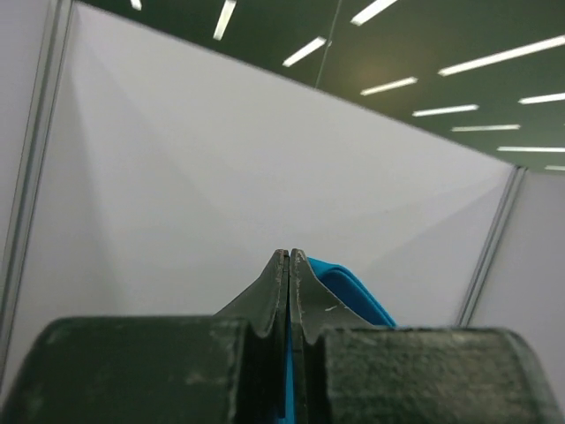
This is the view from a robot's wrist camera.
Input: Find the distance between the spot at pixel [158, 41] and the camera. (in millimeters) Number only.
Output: 703
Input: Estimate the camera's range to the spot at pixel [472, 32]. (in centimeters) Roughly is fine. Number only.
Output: 238
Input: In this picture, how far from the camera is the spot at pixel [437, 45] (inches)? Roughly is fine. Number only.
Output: 99
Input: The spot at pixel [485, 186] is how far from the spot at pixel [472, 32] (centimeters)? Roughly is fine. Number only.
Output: 194
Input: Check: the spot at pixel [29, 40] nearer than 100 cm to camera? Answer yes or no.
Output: Yes.
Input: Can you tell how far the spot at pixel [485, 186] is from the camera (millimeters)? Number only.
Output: 1009
